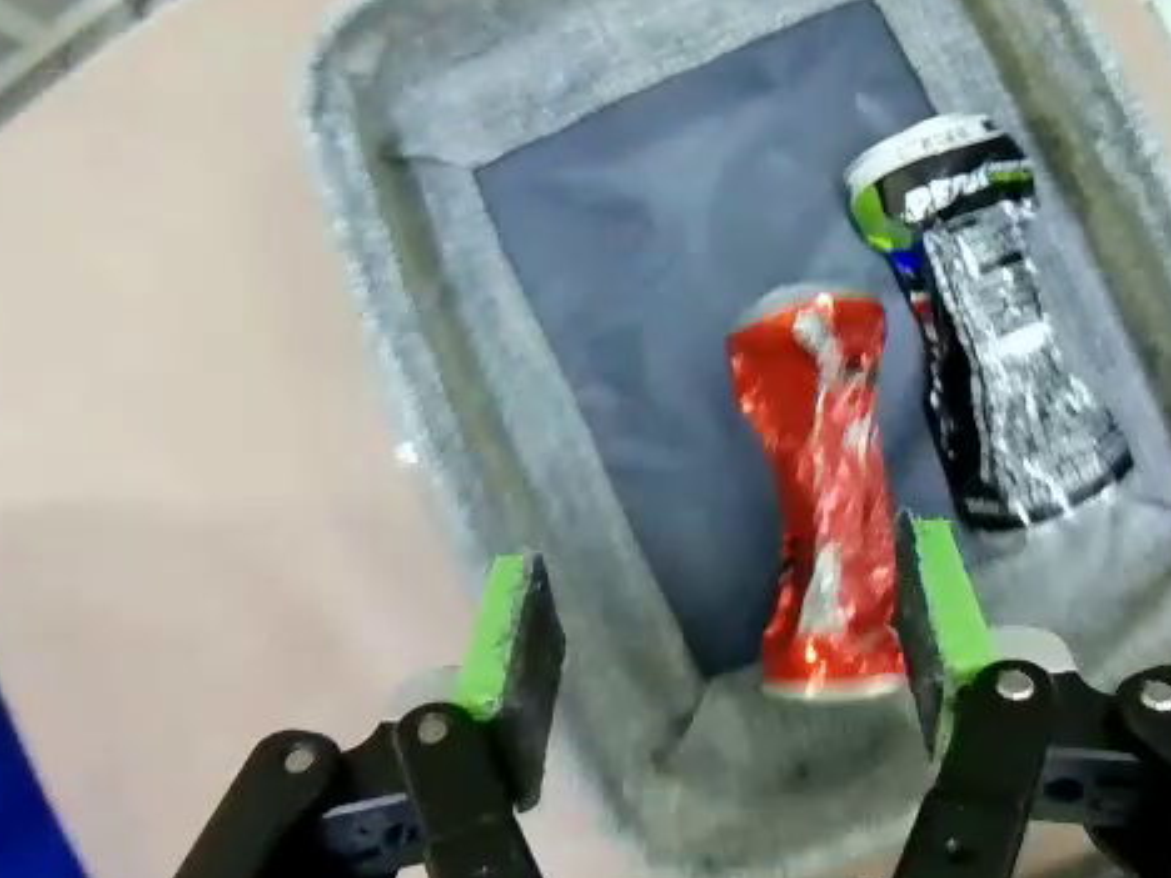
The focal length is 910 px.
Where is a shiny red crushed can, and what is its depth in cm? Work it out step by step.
Location: (809, 346)
Endpoints: (804, 290), (827, 699)
Apparent size = sqrt((827 - 804)^2 + (699 - 290)^2) = 410 px
True size: about 12.1 cm
Distance from the camera = focal length * true size / apparent size = 910 * 12.1 / 410 = 26.9 cm
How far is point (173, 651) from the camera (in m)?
0.328
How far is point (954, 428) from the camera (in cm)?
27.5
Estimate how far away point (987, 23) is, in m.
0.293
